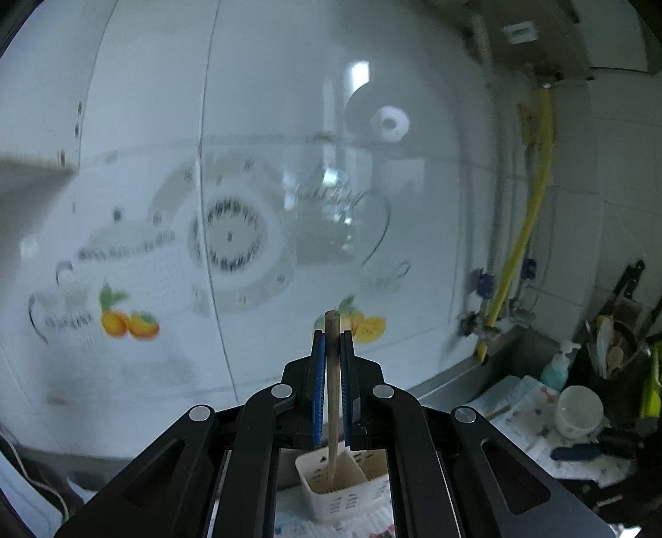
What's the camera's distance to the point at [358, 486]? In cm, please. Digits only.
21.2
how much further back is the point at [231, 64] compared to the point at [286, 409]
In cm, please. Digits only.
10.4
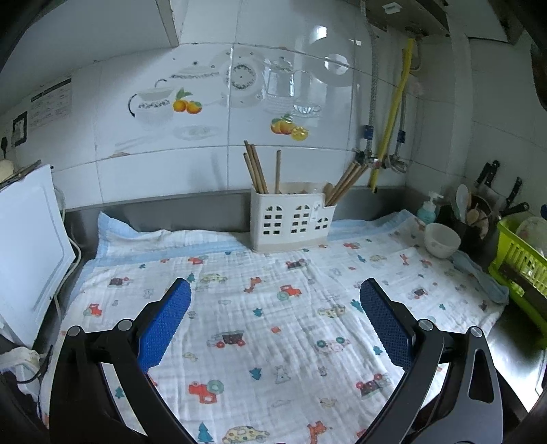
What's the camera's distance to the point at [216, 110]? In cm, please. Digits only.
40.3
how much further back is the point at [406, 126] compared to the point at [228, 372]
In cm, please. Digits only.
36.8
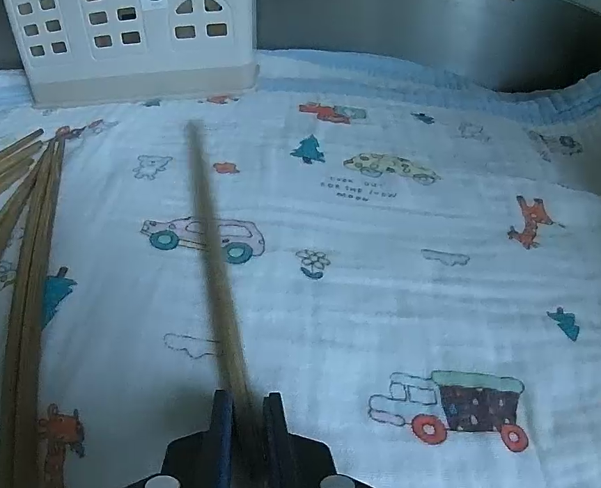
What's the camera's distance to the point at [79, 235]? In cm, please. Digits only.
17.8
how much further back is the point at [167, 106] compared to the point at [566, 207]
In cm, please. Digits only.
6.7
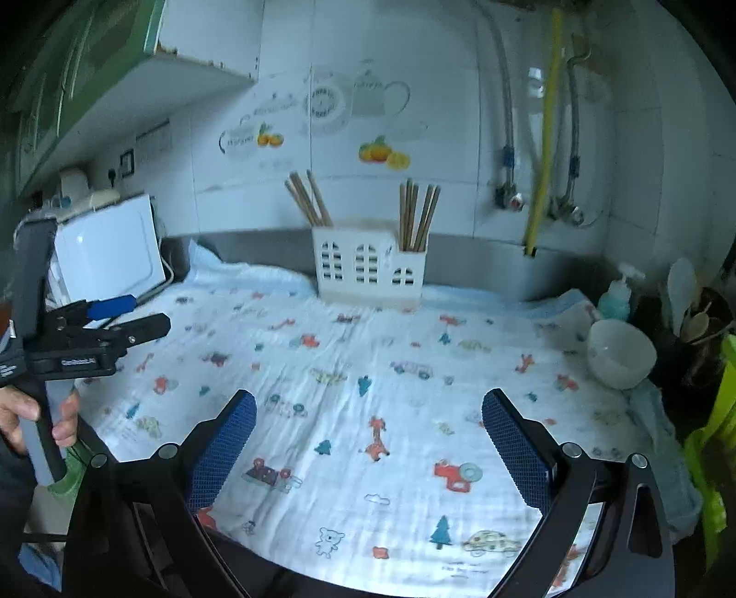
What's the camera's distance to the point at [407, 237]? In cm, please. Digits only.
41.6
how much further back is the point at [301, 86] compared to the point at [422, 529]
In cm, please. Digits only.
24.7
